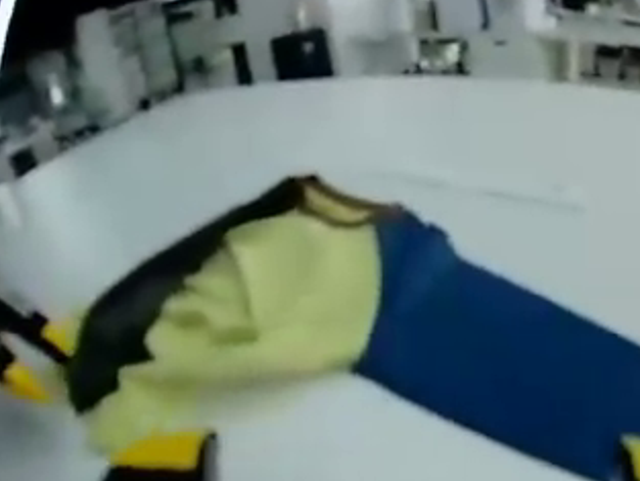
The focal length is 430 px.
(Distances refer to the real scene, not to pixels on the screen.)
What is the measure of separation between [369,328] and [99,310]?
24.7 centimetres

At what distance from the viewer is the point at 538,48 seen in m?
1.970

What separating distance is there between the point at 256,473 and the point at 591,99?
2.886ft

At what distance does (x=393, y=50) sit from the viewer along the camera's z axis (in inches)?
120.60

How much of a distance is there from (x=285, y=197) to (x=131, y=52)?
633.1cm

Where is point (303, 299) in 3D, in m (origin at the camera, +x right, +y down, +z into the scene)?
(-0.014, 0.050, 0.360)

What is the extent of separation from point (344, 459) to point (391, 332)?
0.104m

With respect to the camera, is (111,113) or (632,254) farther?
(111,113)

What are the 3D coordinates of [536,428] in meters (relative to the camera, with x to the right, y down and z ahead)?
(0.120, 0.110, 0.206)

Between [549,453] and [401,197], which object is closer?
[549,453]

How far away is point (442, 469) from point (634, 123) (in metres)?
0.676

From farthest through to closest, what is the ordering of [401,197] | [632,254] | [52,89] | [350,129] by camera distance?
[52,89], [350,129], [401,197], [632,254]

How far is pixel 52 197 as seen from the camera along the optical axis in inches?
38.61

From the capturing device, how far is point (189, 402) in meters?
0.293

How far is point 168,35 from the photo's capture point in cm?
580.2

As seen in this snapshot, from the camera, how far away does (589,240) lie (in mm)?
341

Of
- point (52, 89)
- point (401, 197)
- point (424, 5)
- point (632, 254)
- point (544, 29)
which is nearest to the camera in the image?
point (632, 254)

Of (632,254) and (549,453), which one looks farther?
(632,254)

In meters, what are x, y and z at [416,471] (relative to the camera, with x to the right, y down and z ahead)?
(0.048, 0.129, 0.210)

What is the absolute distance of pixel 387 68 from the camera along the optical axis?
10.095 feet

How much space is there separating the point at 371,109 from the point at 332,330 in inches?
27.08

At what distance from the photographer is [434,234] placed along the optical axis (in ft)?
1.243

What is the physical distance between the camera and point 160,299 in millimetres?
370
